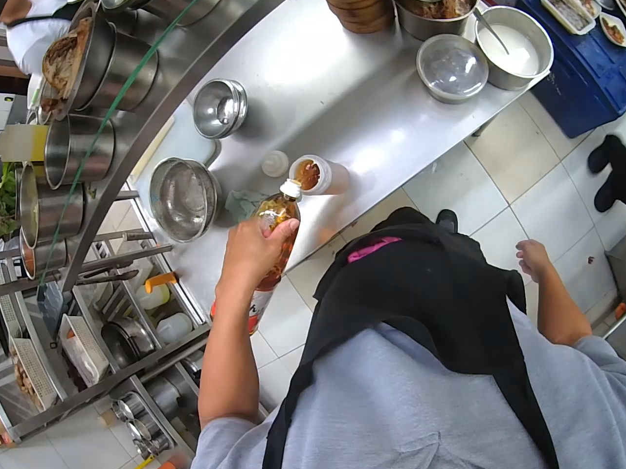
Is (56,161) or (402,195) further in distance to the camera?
(402,195)

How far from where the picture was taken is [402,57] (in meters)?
0.595

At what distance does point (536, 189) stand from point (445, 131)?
992mm

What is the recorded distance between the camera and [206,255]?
831mm

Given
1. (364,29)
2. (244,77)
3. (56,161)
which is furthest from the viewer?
(244,77)

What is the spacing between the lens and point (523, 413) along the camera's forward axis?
14.8cm

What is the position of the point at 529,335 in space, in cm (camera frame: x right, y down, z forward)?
(20.2, 9.3, 21.5)

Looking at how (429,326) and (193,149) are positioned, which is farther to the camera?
(193,149)

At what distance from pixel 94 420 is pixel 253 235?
151.7 cm

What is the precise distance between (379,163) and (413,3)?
380mm

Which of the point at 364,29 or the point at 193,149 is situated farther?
the point at 193,149

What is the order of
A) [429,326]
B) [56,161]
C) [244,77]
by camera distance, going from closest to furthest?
[429,326] < [56,161] < [244,77]

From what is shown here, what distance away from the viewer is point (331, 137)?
0.681 meters

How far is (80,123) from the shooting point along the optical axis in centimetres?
31.3

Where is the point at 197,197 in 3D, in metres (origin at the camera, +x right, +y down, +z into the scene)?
(-0.316, -0.102, 0.779)

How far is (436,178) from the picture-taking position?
4.336 feet

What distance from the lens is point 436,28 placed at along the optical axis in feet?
1.717

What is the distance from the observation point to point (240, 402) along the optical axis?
0.398 m

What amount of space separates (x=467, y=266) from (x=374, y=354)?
0.174m

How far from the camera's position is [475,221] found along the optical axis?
128.8 cm

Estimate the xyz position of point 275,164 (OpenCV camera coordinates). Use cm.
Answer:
(-9.0, -16.7, 69.8)

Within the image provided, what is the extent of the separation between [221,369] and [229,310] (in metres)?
0.093

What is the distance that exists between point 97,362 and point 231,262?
1.120 meters
